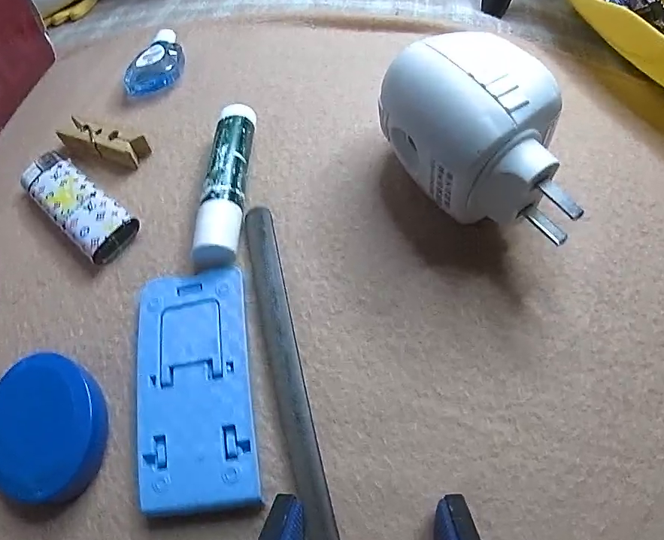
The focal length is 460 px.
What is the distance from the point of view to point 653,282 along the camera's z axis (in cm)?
14.8

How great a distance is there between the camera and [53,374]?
127 millimetres

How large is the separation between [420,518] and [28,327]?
0.157m

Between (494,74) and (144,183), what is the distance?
13.8cm

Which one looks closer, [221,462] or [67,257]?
[221,462]

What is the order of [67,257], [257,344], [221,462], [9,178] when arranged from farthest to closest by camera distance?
[9,178]
[67,257]
[257,344]
[221,462]

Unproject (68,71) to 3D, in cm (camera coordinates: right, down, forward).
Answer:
(-16.9, -14.1, 24.9)

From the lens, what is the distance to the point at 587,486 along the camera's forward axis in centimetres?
11.3

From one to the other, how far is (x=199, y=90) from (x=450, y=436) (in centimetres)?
19.3

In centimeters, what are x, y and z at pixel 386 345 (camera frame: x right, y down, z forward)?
(1.7, 2.3, 14.0)

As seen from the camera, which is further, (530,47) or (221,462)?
(530,47)

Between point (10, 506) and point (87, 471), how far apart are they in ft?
0.138

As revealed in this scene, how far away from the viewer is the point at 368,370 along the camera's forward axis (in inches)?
5.35

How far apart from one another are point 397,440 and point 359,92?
0.501ft

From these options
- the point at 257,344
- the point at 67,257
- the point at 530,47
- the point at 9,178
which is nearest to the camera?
the point at 257,344

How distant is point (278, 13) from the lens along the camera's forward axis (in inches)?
9.97

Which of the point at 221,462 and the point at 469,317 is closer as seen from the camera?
the point at 221,462

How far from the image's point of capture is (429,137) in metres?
0.136

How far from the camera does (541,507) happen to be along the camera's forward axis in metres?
0.111

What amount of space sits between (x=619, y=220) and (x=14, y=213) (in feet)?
0.874

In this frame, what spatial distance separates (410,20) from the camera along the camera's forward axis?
0.241m

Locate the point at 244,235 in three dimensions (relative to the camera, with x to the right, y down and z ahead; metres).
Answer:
(-0.031, -0.013, 0.165)

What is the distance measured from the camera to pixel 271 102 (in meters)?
0.203
